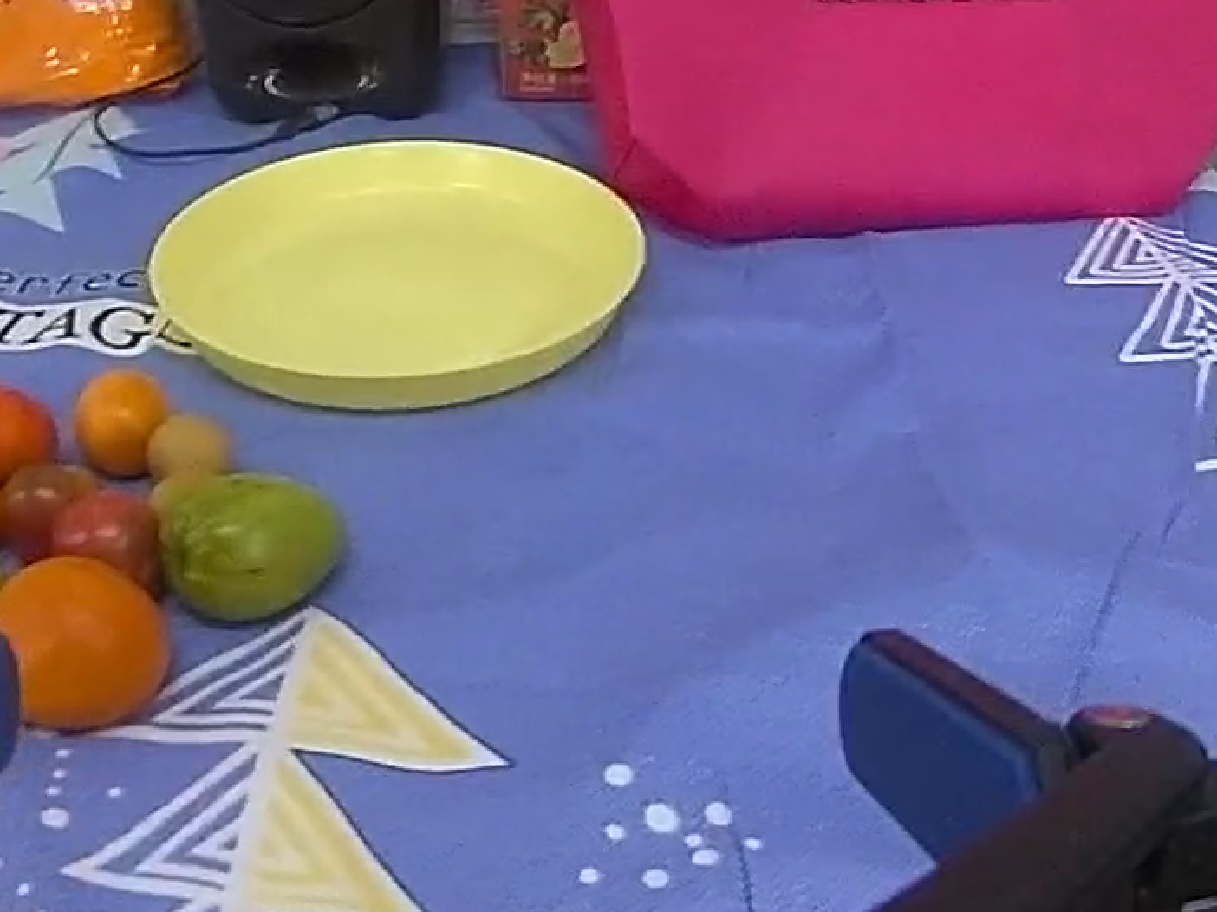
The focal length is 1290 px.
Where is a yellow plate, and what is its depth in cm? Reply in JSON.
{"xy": [385, 269], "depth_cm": 50.3}
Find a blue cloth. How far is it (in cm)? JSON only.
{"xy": [1117, 456], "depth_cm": 35.5}
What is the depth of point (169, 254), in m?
0.488
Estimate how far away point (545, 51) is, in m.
0.631
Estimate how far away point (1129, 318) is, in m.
0.426
